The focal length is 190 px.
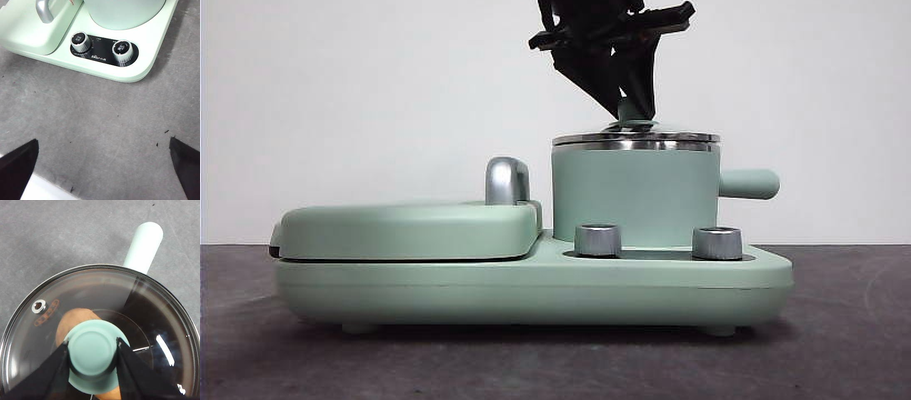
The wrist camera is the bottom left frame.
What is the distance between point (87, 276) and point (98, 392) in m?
0.10

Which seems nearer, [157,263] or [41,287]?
[41,287]

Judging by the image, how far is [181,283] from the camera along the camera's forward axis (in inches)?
12.45

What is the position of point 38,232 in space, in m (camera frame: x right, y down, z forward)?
(-0.121, -0.134, 0.372)

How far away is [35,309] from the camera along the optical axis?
6.40 inches

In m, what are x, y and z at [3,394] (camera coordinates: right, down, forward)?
(-0.074, 0.072, 0.143)

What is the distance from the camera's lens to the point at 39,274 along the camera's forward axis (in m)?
0.34

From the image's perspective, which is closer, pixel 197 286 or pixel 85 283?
pixel 85 283

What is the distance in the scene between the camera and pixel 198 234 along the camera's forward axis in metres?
0.34

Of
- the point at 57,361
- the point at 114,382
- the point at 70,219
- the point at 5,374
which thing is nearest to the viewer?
the point at 57,361

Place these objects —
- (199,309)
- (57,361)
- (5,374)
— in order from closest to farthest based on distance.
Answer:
(57,361) < (5,374) < (199,309)

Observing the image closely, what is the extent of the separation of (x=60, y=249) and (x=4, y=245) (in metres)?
0.11

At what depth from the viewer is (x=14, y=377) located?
0.488 feet

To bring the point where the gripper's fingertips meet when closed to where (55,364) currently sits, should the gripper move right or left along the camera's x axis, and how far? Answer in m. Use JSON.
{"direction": "left", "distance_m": 0.018}

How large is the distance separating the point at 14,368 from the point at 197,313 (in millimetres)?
267

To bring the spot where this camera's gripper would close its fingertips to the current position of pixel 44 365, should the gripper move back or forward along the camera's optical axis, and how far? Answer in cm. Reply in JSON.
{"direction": "back", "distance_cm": 3.5}

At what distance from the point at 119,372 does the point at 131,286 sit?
3.18 inches

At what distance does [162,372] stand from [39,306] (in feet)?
0.38

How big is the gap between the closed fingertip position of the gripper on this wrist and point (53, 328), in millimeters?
54

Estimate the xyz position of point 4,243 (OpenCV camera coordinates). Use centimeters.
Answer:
(-18.9, -11.2, 36.9)

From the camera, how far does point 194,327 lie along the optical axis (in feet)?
0.51

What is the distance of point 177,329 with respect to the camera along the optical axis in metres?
0.16

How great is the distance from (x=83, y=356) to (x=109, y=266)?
0.09 metres

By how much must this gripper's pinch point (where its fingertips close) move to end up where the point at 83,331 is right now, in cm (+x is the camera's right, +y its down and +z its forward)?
(-0.6, -1.2, -1.3)

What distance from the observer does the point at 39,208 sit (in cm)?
39.4

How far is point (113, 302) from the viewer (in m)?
0.17

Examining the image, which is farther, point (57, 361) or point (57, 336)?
point (57, 336)
